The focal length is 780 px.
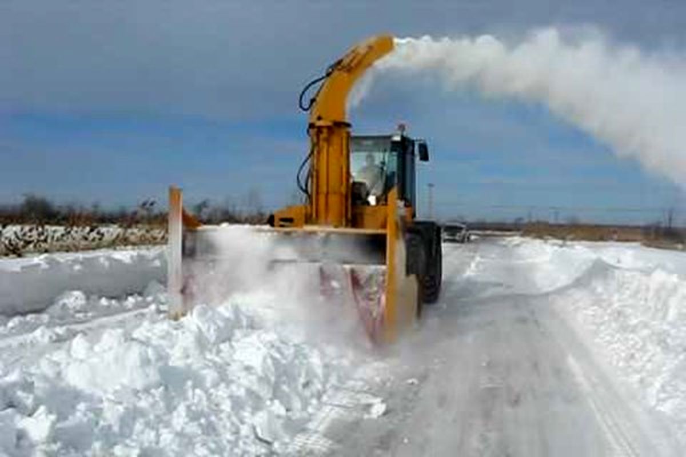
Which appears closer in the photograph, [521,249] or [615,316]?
[615,316]

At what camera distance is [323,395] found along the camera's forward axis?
7238 millimetres

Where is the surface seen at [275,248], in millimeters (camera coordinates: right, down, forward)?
(-869, 253, 9984)

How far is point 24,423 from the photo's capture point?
4875mm

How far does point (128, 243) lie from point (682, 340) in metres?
16.7

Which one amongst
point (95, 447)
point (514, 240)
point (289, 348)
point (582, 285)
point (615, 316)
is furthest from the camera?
point (514, 240)

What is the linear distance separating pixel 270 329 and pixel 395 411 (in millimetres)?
2350

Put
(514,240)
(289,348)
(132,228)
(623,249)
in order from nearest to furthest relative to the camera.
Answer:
(289,348)
(132,228)
(623,249)
(514,240)

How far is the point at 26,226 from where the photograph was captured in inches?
842

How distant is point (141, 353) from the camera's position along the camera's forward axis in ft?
21.2

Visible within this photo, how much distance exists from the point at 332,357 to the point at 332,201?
2.74 metres

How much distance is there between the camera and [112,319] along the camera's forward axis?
1144 cm

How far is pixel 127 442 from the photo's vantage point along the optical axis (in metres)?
5.15

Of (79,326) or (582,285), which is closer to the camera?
(79,326)

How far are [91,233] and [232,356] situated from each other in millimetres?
16503

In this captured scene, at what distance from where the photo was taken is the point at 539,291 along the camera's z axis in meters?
18.0

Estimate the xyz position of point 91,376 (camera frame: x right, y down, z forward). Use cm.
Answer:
(-196, 115, 605)

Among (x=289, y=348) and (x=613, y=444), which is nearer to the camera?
(x=613, y=444)

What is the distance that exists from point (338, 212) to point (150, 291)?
5566 millimetres

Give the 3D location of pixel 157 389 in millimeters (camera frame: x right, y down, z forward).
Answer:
(-1449, 1257, 6078)

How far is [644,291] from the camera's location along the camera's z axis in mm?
13664

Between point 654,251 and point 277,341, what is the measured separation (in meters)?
33.1

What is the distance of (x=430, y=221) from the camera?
14922mm
